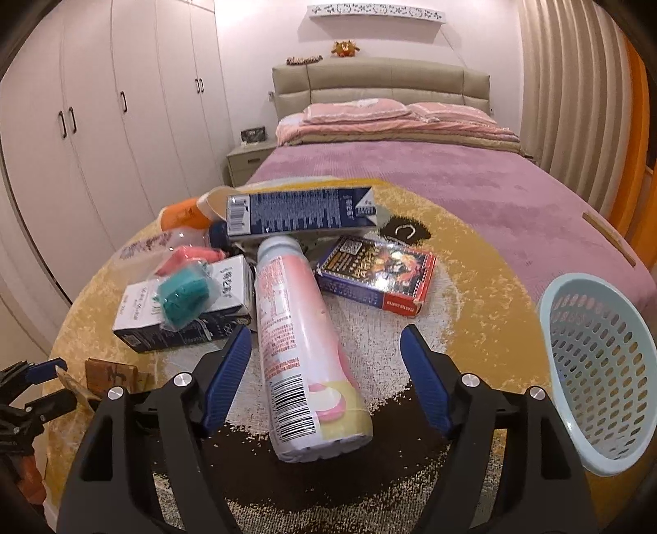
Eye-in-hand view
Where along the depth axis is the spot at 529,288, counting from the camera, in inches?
17 inches

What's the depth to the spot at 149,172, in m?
1.07 meters

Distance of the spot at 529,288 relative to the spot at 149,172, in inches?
66 inches

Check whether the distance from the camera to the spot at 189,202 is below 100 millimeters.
no

